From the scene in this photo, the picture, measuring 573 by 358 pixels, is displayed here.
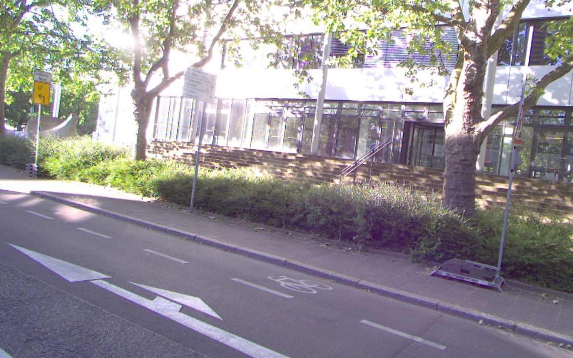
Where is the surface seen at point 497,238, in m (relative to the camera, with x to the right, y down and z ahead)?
(3.86, 1.05, 7.78)

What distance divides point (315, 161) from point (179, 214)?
9.35 meters

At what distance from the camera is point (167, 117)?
1301 inches

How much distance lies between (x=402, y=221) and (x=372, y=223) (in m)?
0.66

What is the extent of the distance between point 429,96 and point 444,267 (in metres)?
15.6

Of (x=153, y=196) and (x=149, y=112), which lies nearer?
(x=153, y=196)

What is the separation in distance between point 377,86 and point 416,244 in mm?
15910

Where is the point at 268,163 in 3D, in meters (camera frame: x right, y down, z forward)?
(-0.78, -0.68, 20.37)

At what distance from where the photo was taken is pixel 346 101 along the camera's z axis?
24208 millimetres

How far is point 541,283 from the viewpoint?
7.01 m

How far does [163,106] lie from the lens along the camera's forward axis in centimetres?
3425

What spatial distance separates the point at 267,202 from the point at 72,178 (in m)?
7.97

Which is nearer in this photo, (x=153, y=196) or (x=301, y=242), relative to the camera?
(x=301, y=242)

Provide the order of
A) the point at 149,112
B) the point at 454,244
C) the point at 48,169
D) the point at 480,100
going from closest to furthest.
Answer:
1. the point at 454,244
2. the point at 480,100
3. the point at 149,112
4. the point at 48,169

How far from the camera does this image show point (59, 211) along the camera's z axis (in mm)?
10263

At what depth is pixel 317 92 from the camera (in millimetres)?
25090

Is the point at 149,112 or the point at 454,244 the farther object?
the point at 149,112

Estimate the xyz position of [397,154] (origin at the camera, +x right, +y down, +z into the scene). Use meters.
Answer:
(5.70, -1.22, 22.23)

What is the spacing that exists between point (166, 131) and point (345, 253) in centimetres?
2689

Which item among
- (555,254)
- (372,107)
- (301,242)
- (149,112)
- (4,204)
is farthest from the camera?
(372,107)

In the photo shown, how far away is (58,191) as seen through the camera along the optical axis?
1297cm

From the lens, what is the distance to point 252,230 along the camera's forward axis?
10.1 meters

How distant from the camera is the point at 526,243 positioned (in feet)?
24.3
